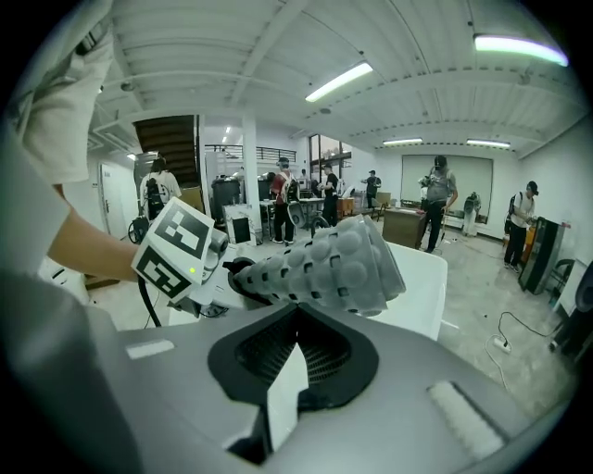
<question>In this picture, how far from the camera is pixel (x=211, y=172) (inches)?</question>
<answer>It's about 119.2 inches away.</answer>
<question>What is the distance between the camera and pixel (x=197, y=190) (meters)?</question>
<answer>It's roughly 2.064 meters from the lens.</answer>
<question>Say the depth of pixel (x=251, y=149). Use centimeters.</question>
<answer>Its depth is about 242.0 centimeters.</answer>
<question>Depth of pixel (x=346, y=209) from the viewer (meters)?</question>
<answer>Pixel (x=346, y=209) sits about 4.296 meters away.</answer>
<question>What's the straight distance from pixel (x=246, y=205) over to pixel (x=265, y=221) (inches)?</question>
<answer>Approximately 36.5 inches.</answer>
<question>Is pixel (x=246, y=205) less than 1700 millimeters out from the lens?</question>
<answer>no</answer>
